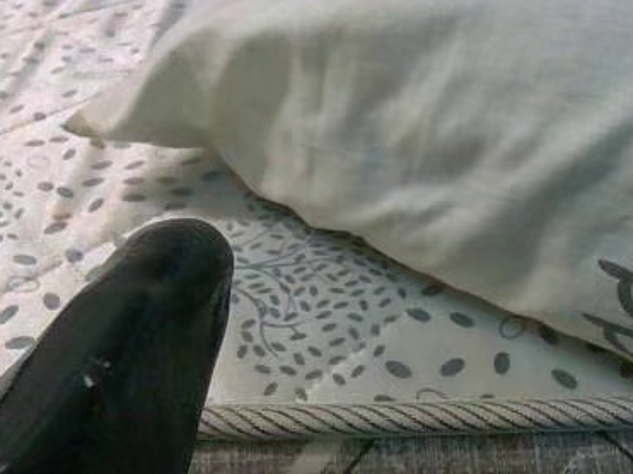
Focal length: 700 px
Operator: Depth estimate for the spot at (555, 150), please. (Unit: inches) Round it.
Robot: 7 inches
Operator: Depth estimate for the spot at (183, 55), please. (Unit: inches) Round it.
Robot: 9 inches
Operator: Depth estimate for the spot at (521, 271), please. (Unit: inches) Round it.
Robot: 8 inches
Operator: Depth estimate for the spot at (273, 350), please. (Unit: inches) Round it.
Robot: 9 inches
